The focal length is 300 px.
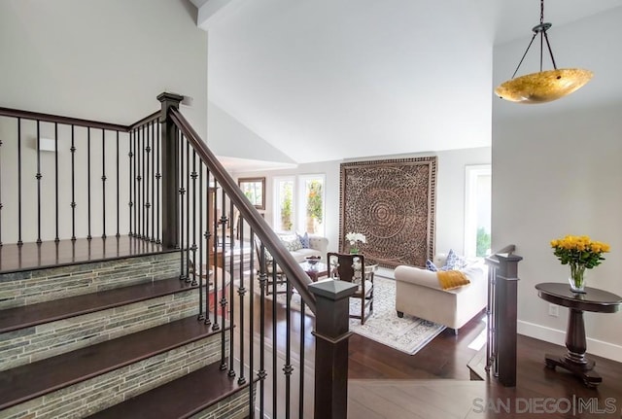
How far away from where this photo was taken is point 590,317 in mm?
2814

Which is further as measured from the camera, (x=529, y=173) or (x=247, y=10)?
(x=247, y=10)

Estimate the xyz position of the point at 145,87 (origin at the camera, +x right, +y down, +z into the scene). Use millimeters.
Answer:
(-1749, -1292, 3203)

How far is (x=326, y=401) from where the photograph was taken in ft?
3.66

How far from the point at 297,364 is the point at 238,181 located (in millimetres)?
7955

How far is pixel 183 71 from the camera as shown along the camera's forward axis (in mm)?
3430

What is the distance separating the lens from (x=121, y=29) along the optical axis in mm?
3053

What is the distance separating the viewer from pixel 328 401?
111 cm

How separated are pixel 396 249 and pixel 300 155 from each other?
3296 millimetres

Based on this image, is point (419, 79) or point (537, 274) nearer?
point (537, 274)

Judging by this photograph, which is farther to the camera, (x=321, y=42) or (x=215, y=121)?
(x=215, y=121)

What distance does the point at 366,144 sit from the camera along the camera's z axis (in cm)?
612

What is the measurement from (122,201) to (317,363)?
2.76 meters

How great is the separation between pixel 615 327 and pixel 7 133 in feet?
17.9

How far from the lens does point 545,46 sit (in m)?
2.96

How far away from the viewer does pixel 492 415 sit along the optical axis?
6.54ft

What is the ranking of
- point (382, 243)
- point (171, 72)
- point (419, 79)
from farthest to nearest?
point (382, 243) → point (419, 79) → point (171, 72)

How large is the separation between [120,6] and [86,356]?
3285 mm

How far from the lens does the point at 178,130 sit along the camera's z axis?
202 centimetres

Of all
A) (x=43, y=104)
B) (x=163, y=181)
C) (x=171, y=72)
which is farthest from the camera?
(x=171, y=72)

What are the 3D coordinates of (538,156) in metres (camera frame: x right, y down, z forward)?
(2.29, -0.54, 3.05)

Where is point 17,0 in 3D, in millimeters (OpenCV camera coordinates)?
(-2440, -1740, 2527)

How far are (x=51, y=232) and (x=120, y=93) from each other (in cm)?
148
